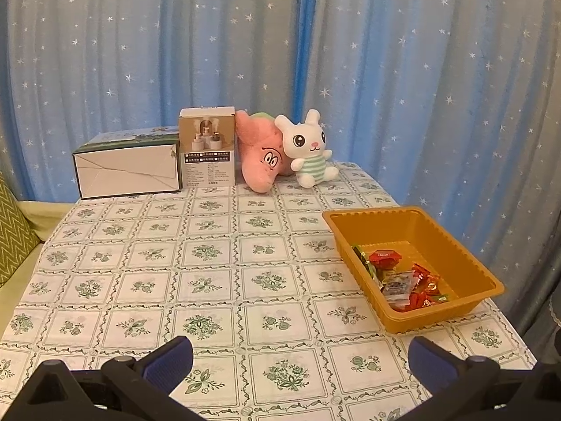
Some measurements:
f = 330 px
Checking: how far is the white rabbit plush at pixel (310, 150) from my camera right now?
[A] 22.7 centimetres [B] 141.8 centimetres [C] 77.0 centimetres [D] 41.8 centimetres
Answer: C
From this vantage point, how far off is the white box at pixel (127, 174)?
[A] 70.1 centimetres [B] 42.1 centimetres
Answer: A
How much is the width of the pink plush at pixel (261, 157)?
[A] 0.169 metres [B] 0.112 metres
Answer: B
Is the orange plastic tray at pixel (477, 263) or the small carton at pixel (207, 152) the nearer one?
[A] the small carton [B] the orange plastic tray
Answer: B
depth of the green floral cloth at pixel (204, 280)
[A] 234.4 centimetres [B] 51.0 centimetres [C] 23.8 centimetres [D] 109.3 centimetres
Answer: B
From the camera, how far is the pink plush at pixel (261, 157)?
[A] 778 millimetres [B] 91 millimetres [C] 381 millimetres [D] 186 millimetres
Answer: A
